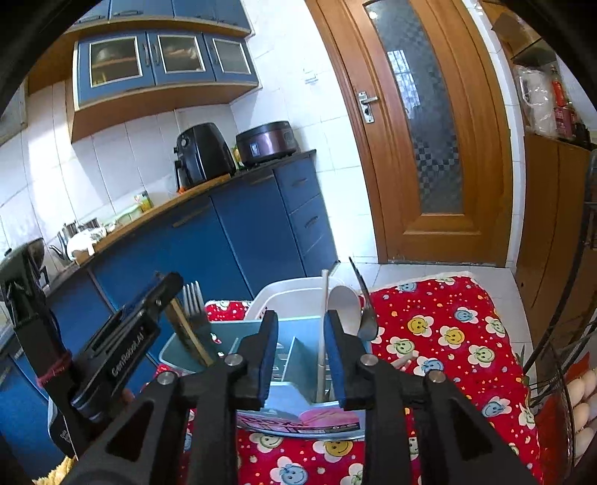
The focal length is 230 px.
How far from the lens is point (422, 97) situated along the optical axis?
799 millimetres

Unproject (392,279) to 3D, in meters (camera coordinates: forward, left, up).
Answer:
(1.279, -0.552, -0.121)

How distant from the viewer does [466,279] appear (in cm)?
31.6

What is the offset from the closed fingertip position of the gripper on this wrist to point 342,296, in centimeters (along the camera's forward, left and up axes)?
(2.8, -2.9, 1.0)

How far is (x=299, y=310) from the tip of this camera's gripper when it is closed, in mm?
228

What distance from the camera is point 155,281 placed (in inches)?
7.72

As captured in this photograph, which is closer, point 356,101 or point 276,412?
point 276,412

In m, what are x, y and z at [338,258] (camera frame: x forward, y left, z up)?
(1.599, -0.277, 0.003)

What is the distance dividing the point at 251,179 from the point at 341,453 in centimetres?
90.7

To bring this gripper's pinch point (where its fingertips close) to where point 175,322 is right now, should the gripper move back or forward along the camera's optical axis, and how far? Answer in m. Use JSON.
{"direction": "forward", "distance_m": 0.078}

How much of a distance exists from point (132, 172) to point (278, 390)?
1.189 meters

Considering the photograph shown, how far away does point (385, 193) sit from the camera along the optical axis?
1.186m

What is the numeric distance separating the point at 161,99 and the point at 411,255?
1.640 m

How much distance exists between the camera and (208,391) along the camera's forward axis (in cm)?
6.0

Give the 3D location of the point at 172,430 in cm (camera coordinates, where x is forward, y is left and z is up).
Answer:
(4.7, 3.9, -5.3)

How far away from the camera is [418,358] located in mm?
245

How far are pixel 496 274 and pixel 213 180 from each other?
1503 millimetres

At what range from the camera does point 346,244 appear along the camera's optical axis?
151.0 cm

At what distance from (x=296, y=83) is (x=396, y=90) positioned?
57.2cm

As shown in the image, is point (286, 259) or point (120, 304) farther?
point (286, 259)

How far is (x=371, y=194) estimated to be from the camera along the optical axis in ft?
4.026

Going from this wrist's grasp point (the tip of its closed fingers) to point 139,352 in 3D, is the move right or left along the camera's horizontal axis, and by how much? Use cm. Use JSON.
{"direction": "left", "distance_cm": 9.5}

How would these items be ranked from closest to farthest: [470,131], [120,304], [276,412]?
[276,412]
[120,304]
[470,131]

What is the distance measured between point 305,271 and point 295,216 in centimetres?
30.6

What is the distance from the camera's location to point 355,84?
911mm

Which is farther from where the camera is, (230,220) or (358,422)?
(230,220)

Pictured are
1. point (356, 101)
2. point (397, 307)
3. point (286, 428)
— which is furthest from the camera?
point (356, 101)
